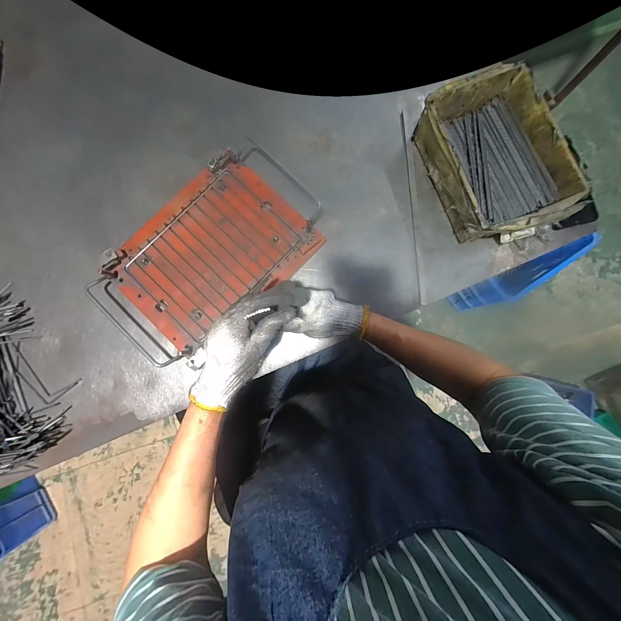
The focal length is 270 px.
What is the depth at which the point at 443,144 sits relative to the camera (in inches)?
16.26

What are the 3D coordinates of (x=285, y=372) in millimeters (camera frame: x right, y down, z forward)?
(-66, 166, 718)

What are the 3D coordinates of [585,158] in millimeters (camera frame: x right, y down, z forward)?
(1321, -730, 1273)

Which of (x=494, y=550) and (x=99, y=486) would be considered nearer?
(x=494, y=550)

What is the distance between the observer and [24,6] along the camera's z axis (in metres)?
0.527

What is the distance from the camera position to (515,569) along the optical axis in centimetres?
15.2

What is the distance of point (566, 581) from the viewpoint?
0.140 metres

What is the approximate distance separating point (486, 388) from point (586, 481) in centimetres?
15.0

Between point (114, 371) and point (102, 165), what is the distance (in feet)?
1.188

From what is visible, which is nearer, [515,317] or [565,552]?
[565,552]

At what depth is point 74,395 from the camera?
437mm

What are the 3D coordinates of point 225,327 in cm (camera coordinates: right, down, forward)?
(-9.0, 1.8, 28.1)

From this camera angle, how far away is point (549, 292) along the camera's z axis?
1164 millimetres

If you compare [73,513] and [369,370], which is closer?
[369,370]

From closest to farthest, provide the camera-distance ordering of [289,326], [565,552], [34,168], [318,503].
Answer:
1. [565,552]
2. [318,503]
3. [289,326]
4. [34,168]

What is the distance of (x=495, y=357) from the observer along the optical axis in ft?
3.925

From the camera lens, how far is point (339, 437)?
0.950 ft

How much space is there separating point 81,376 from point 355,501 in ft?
1.557

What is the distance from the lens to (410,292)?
457mm

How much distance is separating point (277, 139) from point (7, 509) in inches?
59.78

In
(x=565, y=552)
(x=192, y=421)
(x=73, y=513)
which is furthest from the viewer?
(x=73, y=513)

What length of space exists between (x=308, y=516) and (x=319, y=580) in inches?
1.73

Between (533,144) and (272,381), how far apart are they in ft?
2.343
